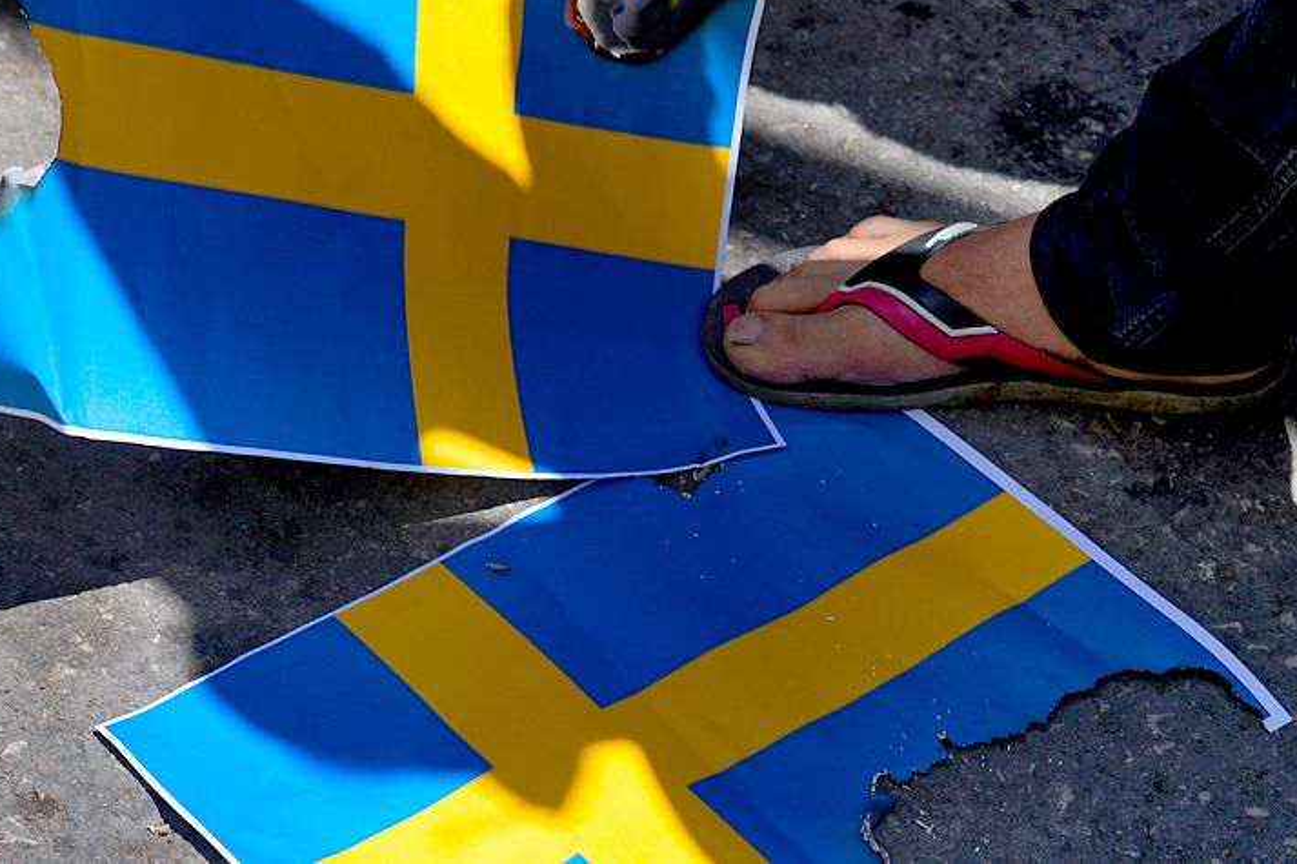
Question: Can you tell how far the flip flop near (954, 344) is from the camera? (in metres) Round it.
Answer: 1.11 m

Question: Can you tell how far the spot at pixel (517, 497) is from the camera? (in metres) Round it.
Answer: 1.09 m

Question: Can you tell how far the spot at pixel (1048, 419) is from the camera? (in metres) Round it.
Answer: 1.13 m

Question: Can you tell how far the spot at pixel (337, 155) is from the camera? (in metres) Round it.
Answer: 1.13 m

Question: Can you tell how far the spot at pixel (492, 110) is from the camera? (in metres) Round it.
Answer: 1.15 m

